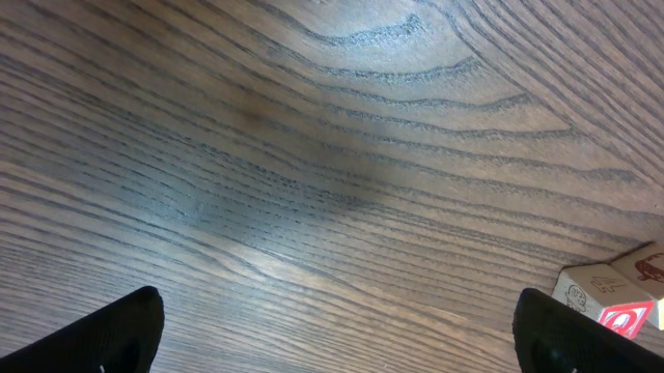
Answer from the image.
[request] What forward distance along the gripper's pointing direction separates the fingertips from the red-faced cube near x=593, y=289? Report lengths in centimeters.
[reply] 6.9
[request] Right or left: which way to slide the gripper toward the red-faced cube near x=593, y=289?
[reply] right
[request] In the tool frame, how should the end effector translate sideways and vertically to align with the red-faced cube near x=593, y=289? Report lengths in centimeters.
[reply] right 14.4 / down 5.9
